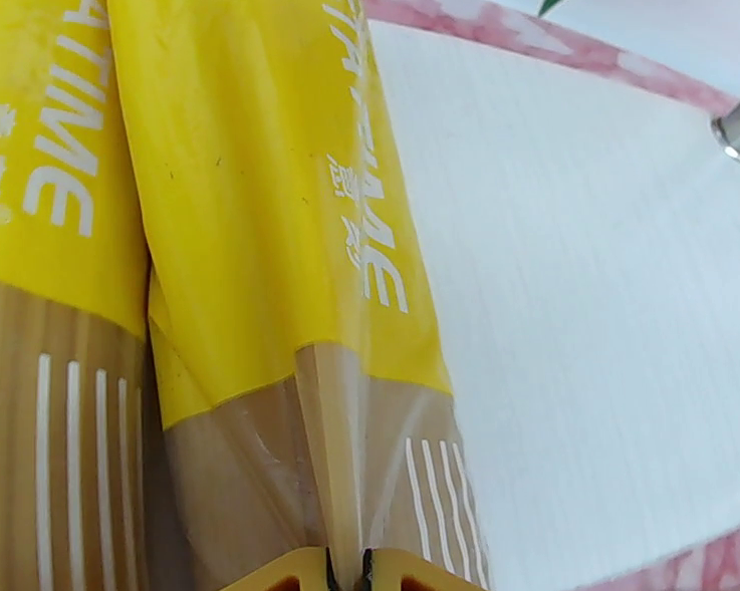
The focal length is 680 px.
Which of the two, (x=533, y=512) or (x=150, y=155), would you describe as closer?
(x=150, y=155)

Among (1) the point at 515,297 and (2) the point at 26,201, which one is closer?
(2) the point at 26,201

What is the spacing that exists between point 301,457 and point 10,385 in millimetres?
48

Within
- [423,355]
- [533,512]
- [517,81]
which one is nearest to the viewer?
[423,355]

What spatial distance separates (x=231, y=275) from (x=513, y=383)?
0.306ft

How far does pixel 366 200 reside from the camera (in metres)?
0.131

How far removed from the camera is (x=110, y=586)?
0.094m

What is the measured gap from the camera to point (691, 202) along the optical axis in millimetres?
263

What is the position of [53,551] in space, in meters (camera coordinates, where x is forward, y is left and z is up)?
(0.089, 0.048, -0.040)

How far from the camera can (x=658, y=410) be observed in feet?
0.646

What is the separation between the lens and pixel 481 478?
0.162m

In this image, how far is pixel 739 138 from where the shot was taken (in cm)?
30.0

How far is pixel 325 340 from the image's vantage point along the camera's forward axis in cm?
10.6

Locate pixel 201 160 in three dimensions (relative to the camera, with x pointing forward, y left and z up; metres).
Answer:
(0.122, 0.031, 0.025)

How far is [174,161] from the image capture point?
12.2 centimetres

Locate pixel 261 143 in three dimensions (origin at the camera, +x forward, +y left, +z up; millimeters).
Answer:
(119, 19, 27)

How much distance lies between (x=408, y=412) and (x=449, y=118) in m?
0.128

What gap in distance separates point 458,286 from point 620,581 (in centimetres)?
14.9

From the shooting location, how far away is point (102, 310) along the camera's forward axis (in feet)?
0.374

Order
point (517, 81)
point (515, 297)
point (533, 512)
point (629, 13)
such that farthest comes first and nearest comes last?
point (629, 13) > point (517, 81) > point (515, 297) > point (533, 512)

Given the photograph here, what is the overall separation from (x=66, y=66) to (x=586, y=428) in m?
0.162

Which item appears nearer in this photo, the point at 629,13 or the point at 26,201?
the point at 26,201

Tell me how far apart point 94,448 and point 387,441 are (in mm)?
49
